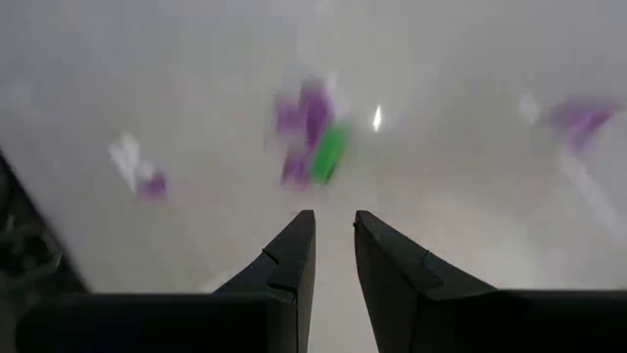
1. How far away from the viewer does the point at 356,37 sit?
16.8 cm
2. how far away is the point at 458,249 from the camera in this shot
16.7 cm
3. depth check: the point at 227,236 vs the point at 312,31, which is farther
the point at 227,236
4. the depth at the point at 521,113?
14.6 cm
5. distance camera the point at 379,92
16.8 cm
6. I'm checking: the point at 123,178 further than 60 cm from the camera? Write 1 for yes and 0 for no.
0
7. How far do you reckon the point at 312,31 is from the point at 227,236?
14.5 cm
